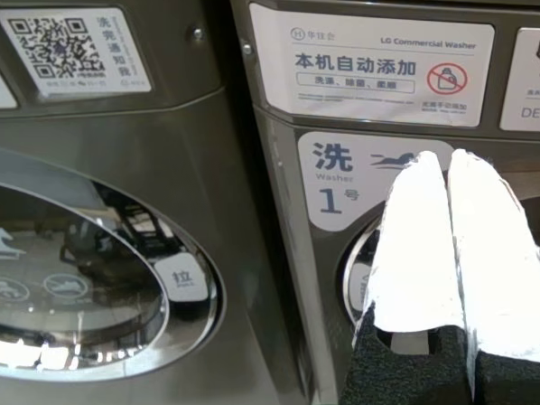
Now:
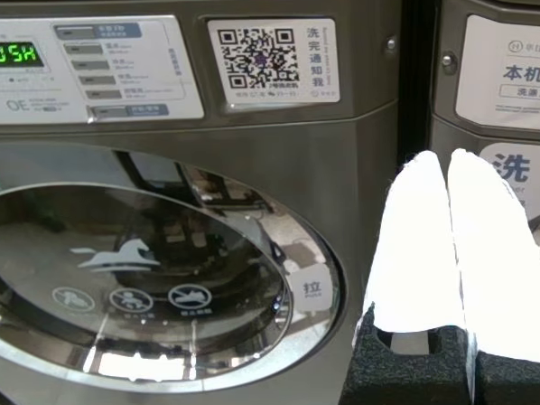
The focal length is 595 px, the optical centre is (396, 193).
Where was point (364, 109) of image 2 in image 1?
[184, 99]
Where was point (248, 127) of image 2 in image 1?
[68, 117]
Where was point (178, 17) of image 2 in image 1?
out of view
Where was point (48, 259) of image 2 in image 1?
out of view
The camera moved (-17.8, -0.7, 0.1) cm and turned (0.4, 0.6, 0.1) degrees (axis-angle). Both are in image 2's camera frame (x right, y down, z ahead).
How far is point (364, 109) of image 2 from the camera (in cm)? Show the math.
Match in image 1: (184, 99)
Lens distortion: small
Without the rotation = (184, 99) rotated by (-0.4, -0.6, -0.1) degrees = (177, 103)
Disparity in x = 177 − 364 = -187 px
Pixels from centre = 177 − 396 = -219 px
Depth = (focal length × move right − pixels from centre × move ahead) / disparity = (595 × (-17.8) − (-219) × 0.1) / (-187) = (-10591 − (-21.9)) / (-187) = -10569.1 / (-187) = 56.5 cm
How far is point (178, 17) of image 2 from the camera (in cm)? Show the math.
Match in image 1: out of view, so can't triangulate
Depth by eye ≈ 45.7 cm
